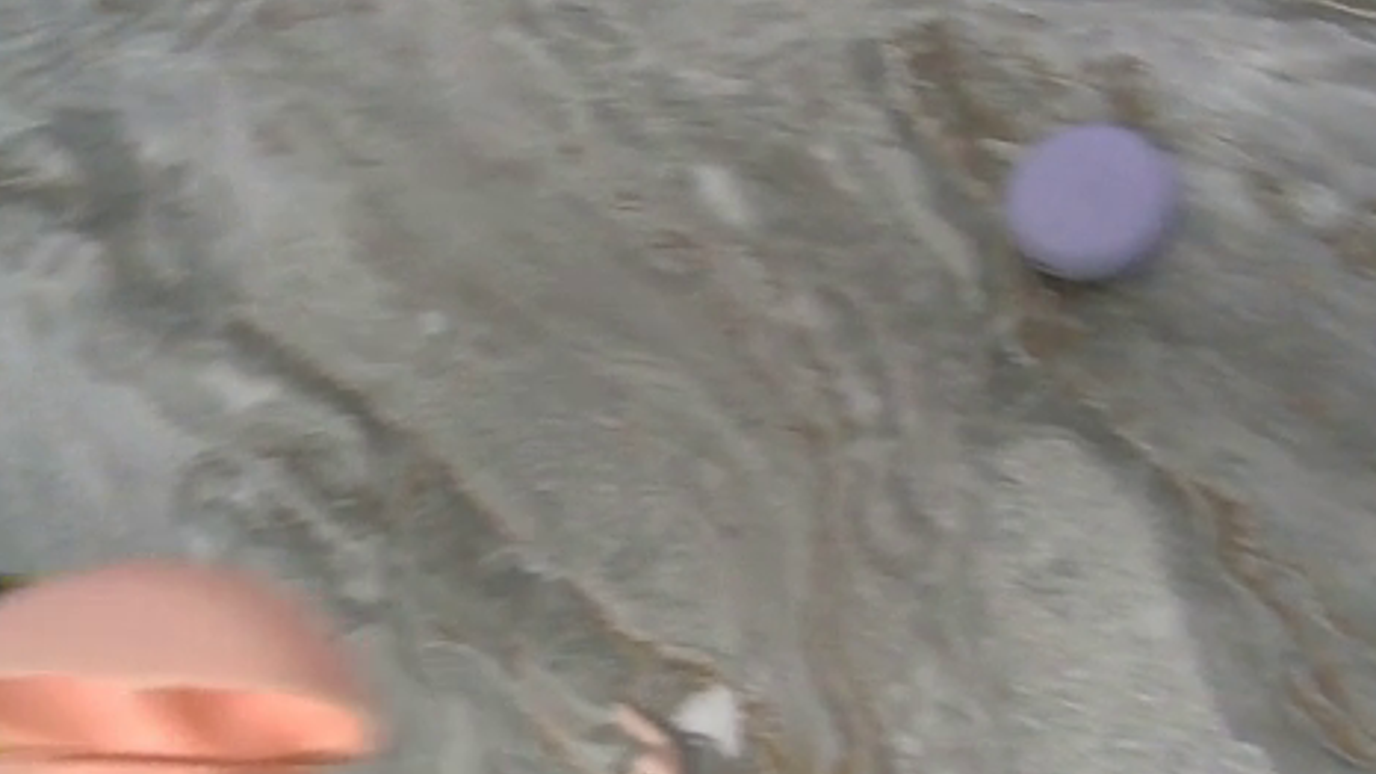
[request] What gripper opening do I need for the shut lilac case, in mm? A rough figure will do. Leave out the unit.
[reply] 50
[request] Could you work out the distance between the loose earbud at (651, 760) and the shut lilac case at (1094, 199), in mm? A rough figure will do. Leave out the unit.
[reply] 212
[request] Give me the depth of the loose earbud. In mm, please. A rough figure will do. Leave out the unit.
[reply] 340
